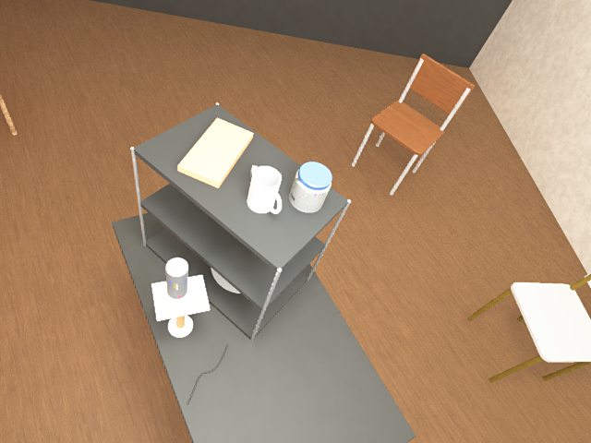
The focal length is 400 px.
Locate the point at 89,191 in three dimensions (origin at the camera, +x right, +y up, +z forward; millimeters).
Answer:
(-1290, 188, 2495)

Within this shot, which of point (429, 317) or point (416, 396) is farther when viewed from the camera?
point (429, 317)

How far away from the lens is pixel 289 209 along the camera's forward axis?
39.62 inches

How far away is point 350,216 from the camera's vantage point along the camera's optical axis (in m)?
2.87

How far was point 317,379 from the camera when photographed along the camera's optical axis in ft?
4.01

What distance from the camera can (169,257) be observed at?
1335 mm

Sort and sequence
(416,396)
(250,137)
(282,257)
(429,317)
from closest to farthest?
(282,257) → (250,137) → (416,396) → (429,317)

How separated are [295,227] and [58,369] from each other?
1590 millimetres

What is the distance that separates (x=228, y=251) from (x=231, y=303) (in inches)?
8.97

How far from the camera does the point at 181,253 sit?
1.35m

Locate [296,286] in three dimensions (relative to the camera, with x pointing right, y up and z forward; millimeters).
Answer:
(5, -225, 1379)

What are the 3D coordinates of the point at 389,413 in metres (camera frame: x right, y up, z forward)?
(0.284, -0.584, 1.210)

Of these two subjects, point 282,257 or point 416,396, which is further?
point 416,396

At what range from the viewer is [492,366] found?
241.0 centimetres

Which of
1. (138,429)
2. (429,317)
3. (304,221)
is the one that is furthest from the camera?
(429,317)

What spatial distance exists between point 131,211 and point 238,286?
1653 mm

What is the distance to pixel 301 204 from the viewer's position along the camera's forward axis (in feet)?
3.23

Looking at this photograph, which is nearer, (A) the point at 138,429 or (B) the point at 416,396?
(A) the point at 138,429

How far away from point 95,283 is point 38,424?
691 mm

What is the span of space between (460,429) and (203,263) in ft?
5.69

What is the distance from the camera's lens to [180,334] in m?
1.20

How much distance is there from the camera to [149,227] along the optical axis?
140.3 cm

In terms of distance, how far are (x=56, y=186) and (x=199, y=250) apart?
182.1cm
